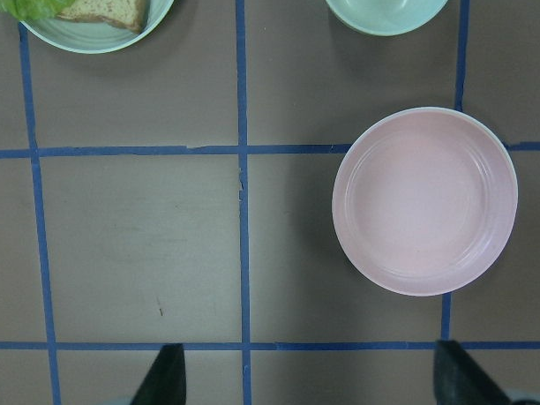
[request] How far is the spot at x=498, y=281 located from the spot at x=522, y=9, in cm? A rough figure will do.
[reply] 31cm
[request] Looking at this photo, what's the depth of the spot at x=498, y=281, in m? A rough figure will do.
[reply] 0.48m
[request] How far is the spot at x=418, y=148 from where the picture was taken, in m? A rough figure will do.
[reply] 0.46m
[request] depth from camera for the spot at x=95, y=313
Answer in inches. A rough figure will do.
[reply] 20in
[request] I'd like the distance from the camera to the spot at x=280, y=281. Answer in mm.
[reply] 490mm
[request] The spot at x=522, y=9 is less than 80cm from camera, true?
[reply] yep
